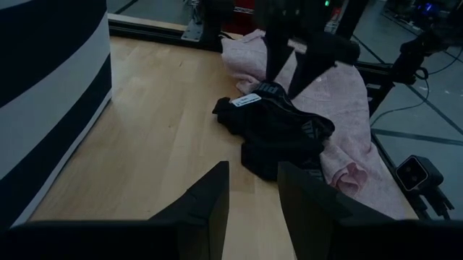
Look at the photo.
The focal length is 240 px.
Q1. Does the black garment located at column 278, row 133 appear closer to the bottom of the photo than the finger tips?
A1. No.

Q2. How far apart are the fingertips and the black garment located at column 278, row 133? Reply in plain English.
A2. The black garment located at column 278, row 133 is located 270 millimetres from the end effector's fingertips.

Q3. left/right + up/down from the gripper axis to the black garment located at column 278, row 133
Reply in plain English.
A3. To line the gripper up with the black garment located at column 278, row 133 in its own frame, it should move 61 millimetres to the right and 74 millimetres down.

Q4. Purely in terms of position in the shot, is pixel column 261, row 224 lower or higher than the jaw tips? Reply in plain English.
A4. Pixel column 261, row 224 is lower in the shot.

